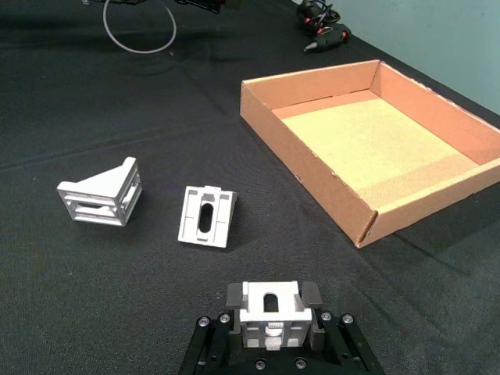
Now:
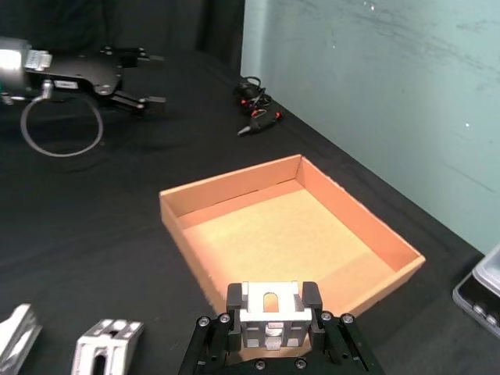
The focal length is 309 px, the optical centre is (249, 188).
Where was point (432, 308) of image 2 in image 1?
out of view
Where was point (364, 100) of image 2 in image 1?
[432, 30]
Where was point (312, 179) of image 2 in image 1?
[391, 85]
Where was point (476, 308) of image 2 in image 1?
out of view
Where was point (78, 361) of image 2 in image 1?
[186, 208]
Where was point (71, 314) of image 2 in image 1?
[167, 182]
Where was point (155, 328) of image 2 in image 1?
[248, 199]
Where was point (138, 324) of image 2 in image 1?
[233, 192]
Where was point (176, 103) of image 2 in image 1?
[237, 25]
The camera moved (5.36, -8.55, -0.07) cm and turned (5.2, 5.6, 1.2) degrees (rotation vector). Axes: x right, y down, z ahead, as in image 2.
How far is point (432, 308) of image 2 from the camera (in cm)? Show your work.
Match in image 1: out of view, so can't triangulate
Depth ≈ 31.1 cm
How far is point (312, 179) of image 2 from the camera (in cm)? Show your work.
Match in image 1: (391, 85)
Lens distortion: small
Corrected for the turn = (391, 85) rotated by (-5.2, -5.6, -1.2) degrees = (351, 116)
Disparity in y = 116 − 179 = -63 px
Pixels from centre = 116 − 188 = -72 px
Depth = (focal length × move down − pixels from centre × move ahead) / disparity = (309 × (-8.55) − (-72) × (-0.07)) / (-63) = (-2641.95 − 5.04) / (-63) = -2646.99 / (-63) = 42.0 cm
